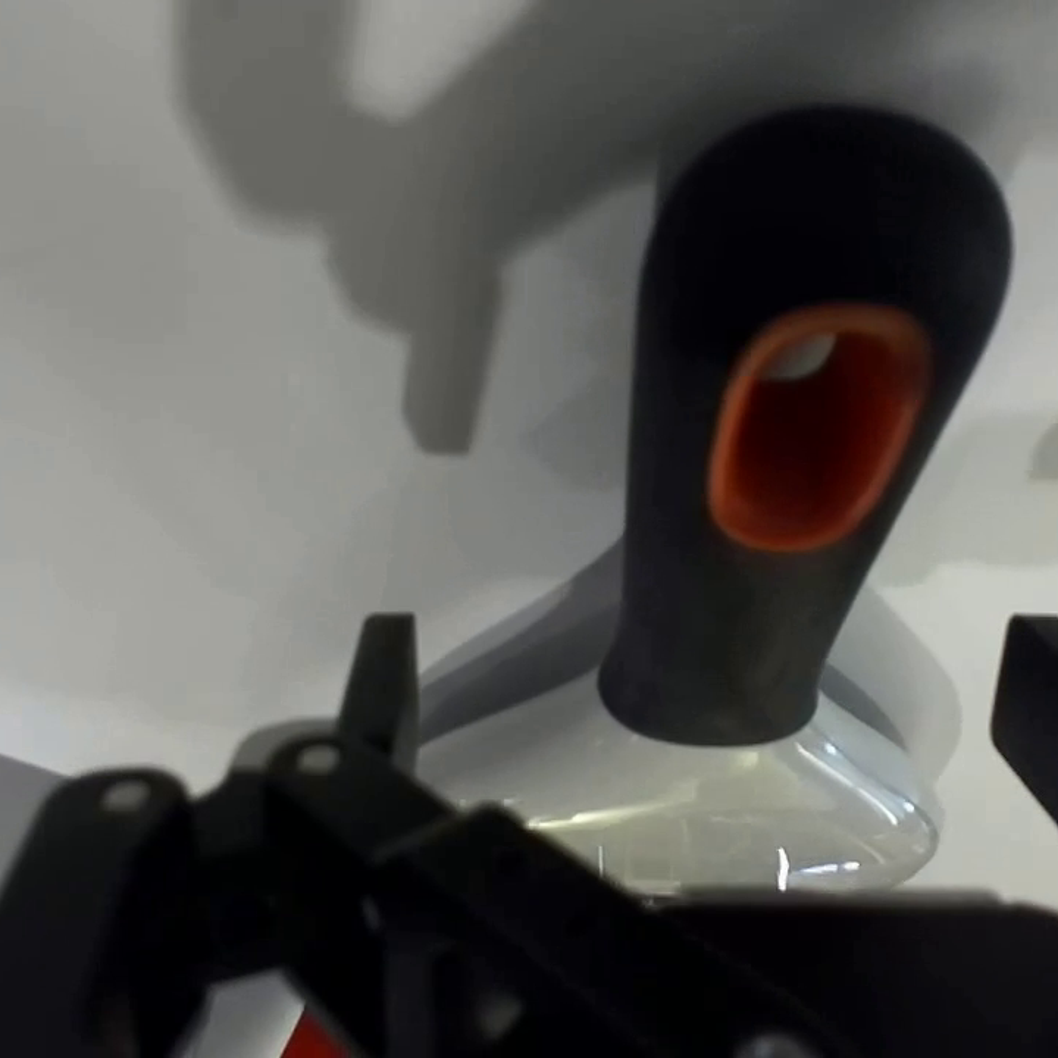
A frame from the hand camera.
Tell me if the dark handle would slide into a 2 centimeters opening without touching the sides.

no

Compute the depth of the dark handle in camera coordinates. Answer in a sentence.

The dark handle is at a depth of 10.4 centimeters.

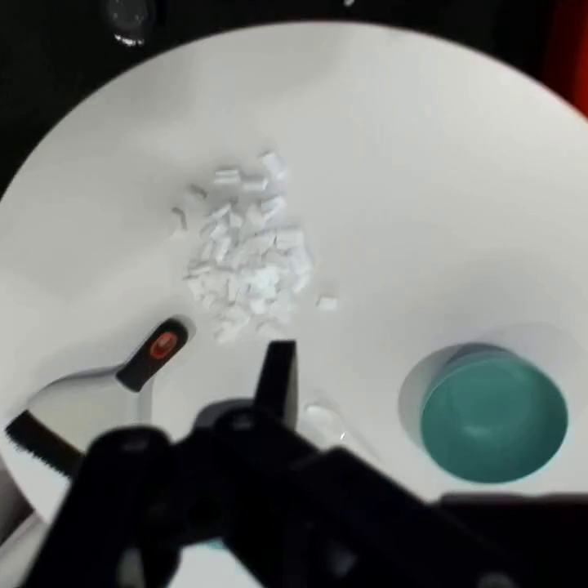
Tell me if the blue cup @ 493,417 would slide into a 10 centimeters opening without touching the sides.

no

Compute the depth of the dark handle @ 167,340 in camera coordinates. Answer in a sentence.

The dark handle @ 167,340 is at a depth of 71.6 centimeters.

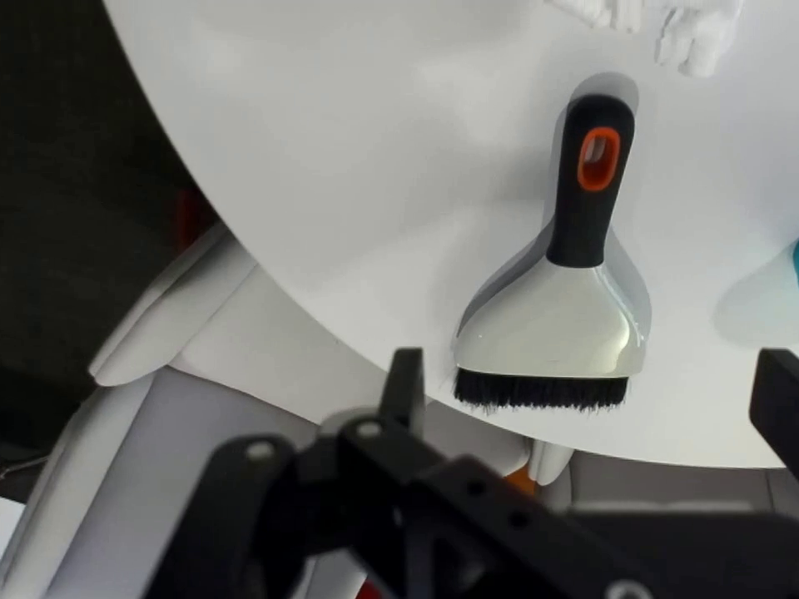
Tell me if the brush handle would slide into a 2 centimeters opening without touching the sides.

no

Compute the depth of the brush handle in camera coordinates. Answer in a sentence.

The brush handle is at a depth of 31.6 centimeters.

